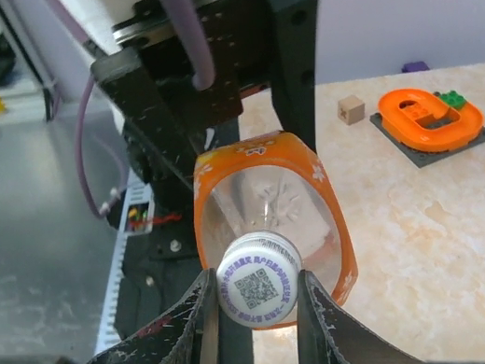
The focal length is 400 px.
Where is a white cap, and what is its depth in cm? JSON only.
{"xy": [258, 269], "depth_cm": 13.6}
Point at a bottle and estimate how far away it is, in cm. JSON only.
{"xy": [240, 203], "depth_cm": 18.3}
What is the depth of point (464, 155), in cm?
56.8
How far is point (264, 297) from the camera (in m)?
0.14
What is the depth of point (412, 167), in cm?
56.2
